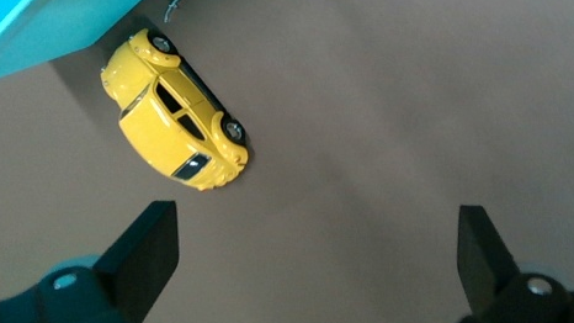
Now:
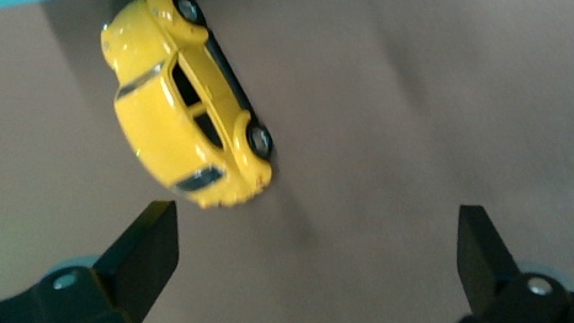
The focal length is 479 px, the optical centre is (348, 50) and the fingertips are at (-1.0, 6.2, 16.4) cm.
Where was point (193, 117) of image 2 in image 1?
[177, 119]
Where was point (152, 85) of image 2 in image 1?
[143, 102]
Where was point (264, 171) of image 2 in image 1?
[241, 153]
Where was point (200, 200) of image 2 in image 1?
[197, 184]
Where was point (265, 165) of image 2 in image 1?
[241, 149]
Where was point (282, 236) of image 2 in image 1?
[267, 202]
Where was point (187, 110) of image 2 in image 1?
[173, 115]
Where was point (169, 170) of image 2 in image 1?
[168, 164]
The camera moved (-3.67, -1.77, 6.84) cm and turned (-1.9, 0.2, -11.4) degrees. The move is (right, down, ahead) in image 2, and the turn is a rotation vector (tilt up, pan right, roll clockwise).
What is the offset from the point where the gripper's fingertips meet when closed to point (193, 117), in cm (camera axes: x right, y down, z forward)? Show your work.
In image 1: (177, 119)
Lens distortion: small
Without the rotation = (177, 119) rotated by (1.9, -0.2, 11.4) degrees = (167, 68)
Disparity in y = 68 − 117 = -49 px
Pixels from centre = 68 − 50 = 18 px
Depth = (focal length × move down − pixels from centre × move ahead) / disparity = (479 × (-1.77) − 18 × 6.84) / (-49) = (-847.83 − 123.12) / (-49) = -970.95 / (-49) = 19.8 cm
Right of the camera = (x − centre x) × depth / focal length = (193 − 348) × 19.8 / 479 = -6.4 cm
Down from the camera = (y − centre y) × depth / focal length = (117 − 50) × 19.8 / 479 = 2.8 cm
From the fingertips = (right, down, depth) − fingertips = (-6.4, 2.8, 19.8) − (-1.0, 6.2, 16.4) = (-5.4, -3.4, 3.4) cm
Is that point where the fingertips would close? no
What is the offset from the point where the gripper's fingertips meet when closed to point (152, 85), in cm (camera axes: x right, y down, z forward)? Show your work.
In image 1: (143, 102)
Lens distortion: small
Without the rotation = (143, 102) rotated by (1.9, -0.2, 11.4) degrees = (137, 45)
Disparity in y = 45 − 85 = -40 px
Pixels from centre = 45 − 50 = -5 px
Depth = (focal length × move down − pixels from centre × move ahead) / disparity = (479 × (-1.77) − (-5) × 6.84) / (-40) = (-847.83 − (-34.2)) / (-40) = -813.63 / (-40) = 20.3 cm
Right of the camera = (x − centre x) × depth / focal length = (152 − 348) × 20.3 / 479 = -8.3 cm
Down from the camera = (y − centre y) × depth / focal length = (85 − 50) × 20.3 / 479 = 1.5 cm
From the fingertips = (right, down, depth) − fingertips = (-8.3, 1.5, 20.3) − (-1.0, 6.2, 16.4) = (-7.3, -4.7, 3.9) cm
Is that point where the fingertips would close? no
